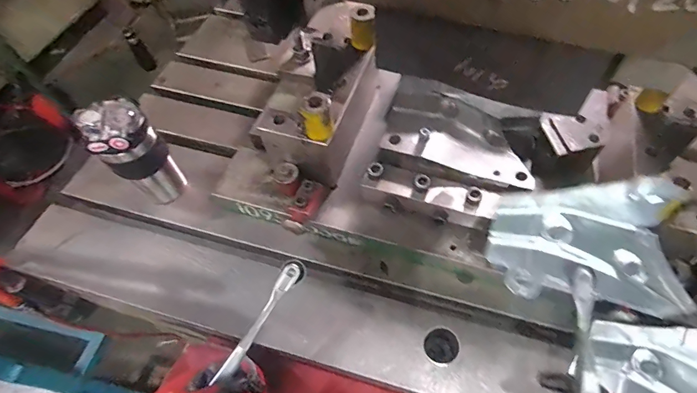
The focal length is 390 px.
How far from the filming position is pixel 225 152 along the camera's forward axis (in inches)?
28.22

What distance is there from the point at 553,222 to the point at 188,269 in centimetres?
54.5

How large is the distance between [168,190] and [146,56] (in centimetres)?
178.3

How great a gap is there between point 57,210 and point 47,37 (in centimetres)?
172.3

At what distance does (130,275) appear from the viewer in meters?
0.65

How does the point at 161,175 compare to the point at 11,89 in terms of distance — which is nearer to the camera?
the point at 161,175

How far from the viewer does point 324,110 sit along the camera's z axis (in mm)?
529

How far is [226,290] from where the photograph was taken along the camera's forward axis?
0.64 metres

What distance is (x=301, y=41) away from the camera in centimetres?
74.2

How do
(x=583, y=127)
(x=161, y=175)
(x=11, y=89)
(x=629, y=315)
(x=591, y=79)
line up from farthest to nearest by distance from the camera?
(x=11, y=89) > (x=161, y=175) > (x=583, y=127) > (x=629, y=315) > (x=591, y=79)

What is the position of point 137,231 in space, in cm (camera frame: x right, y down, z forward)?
(-33.6, 5.7, 66.9)

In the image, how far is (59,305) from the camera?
2.366 feet

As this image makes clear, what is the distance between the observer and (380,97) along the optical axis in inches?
29.77

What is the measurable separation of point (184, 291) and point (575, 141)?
2.185 ft

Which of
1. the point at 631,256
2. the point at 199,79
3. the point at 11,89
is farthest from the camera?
the point at 11,89

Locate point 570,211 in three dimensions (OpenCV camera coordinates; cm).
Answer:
(25.9, 1.7, 43.2)

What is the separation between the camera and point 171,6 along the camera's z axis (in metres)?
2.33

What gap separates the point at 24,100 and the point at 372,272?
199.7 centimetres

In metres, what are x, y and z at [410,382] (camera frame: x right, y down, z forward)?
(0.087, 0.258, 0.532)

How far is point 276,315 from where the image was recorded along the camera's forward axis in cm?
55.1

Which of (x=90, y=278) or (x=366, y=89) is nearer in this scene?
(x=90, y=278)

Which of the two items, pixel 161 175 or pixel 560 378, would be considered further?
pixel 161 175

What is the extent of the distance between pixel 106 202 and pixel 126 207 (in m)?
0.03
